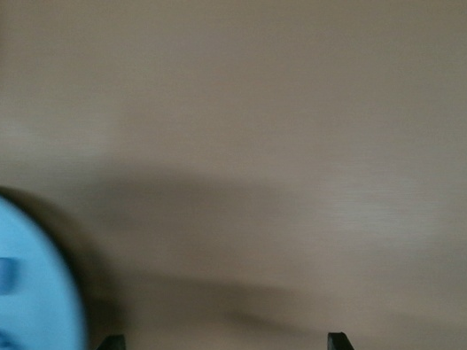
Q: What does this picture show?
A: It shows a blurry view of a mostly bare brownish-grey surface, with part of a rounded light blue object at the left and dark gripper tips at the bottom.
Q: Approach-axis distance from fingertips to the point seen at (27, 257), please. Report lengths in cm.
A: 5.4
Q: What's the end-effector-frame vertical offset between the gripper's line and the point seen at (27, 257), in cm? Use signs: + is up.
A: 2.7
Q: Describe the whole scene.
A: A plain, brownish-grey surface with a slight sheen and some soft shadows fills most of the view. At the lower left, a light blue object with a curved edge and darker blue details is partly in view. The dark tips of the gripper show at the bottom edge.
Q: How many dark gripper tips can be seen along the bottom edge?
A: Two gripper tips.
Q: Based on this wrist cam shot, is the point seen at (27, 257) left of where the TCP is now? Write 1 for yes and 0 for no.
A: 1
